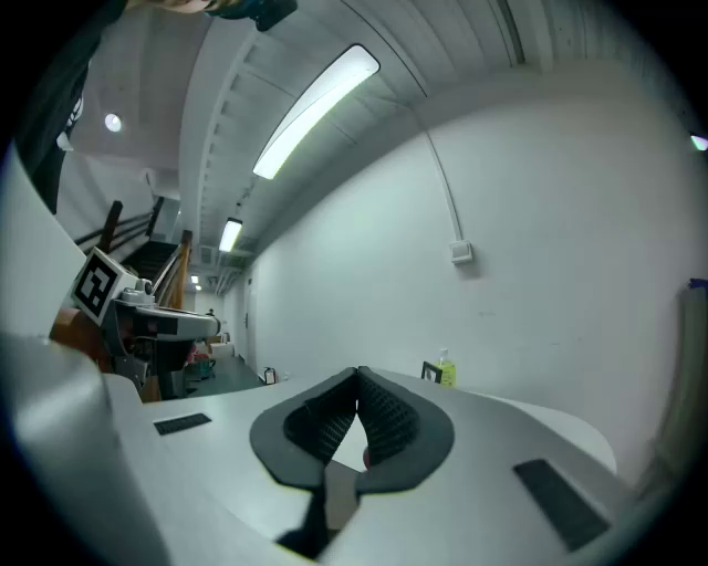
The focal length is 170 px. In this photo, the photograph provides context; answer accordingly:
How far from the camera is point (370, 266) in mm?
1031

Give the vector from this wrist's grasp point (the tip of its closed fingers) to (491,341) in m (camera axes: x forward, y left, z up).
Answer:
(0.447, -0.538, -0.165)

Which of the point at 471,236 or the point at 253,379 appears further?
the point at 253,379

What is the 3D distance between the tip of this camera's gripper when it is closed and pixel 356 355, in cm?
100.2

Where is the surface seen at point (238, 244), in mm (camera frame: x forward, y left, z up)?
(3046, 2570, 892)

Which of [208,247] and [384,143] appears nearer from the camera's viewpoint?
[384,143]

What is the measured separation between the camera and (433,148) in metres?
0.781

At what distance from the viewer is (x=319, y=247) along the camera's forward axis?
1450 mm

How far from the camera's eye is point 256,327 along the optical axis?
8.718 ft

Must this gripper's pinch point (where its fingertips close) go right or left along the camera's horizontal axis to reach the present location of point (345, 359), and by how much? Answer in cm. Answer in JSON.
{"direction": "left", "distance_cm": 8.8}

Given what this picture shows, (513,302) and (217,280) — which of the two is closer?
(513,302)

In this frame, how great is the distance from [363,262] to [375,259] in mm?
97

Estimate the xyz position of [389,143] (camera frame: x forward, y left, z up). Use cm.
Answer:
(101.1, -22.6, 107.2)

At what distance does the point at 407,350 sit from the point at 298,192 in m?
2.213

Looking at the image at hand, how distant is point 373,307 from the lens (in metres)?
0.981

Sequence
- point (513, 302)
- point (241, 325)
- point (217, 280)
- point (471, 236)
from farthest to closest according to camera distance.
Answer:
1. point (217, 280)
2. point (241, 325)
3. point (471, 236)
4. point (513, 302)

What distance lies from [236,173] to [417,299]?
7.426 ft

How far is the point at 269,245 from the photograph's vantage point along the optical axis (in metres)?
2.507

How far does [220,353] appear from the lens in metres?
3.915

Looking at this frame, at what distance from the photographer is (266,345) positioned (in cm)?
223.1

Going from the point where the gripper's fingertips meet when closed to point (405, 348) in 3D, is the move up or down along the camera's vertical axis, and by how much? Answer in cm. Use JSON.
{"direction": "down", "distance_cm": 26.5}

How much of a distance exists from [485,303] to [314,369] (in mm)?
1331

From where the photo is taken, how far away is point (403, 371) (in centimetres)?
80.3

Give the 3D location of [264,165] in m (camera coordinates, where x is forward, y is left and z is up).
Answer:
(1.073, 0.766, 0.986)

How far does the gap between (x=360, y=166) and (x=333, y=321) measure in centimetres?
126.4

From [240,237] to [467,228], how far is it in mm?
3754

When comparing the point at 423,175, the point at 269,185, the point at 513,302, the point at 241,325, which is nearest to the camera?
the point at 513,302
